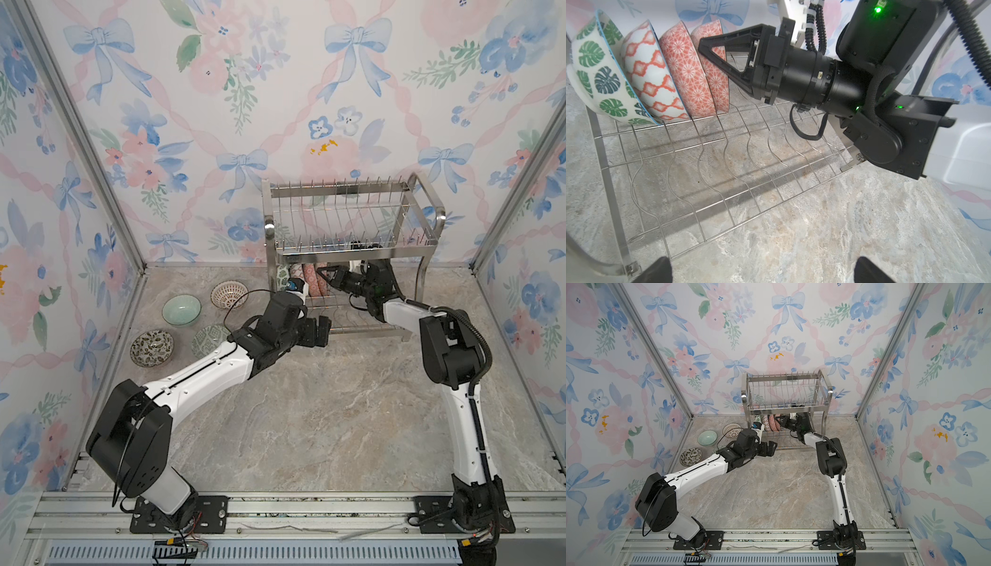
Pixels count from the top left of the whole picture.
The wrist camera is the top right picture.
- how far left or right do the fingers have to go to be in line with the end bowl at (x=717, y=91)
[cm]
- 6.0 centimeters left.
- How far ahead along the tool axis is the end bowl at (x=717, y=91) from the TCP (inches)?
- 7.8 inches.
